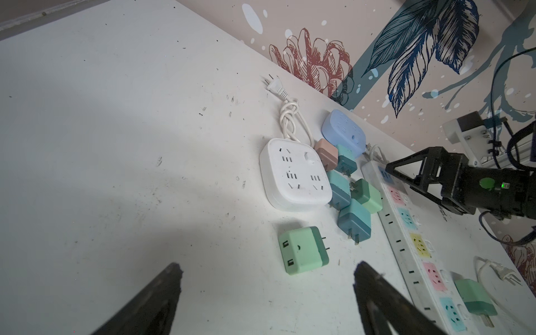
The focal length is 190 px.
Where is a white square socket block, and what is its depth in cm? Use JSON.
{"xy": [294, 178], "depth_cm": 24.8}
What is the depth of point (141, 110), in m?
0.228
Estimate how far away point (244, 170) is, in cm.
25.4
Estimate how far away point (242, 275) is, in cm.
18.5
